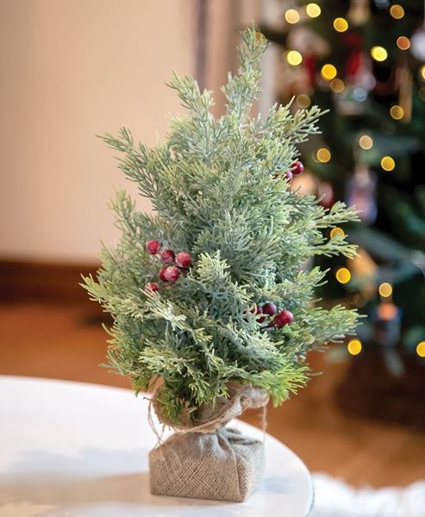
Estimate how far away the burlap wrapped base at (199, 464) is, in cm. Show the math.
Endpoints: (148, 464), (264, 464)
True span ≈ 12.0 cm
Apparent span = 264 - 148 = 116 px
Focal length ≈ 870 px
Depth = focal length * true span / apparent span = 870 * 12.0 / 116 = 90.0 cm
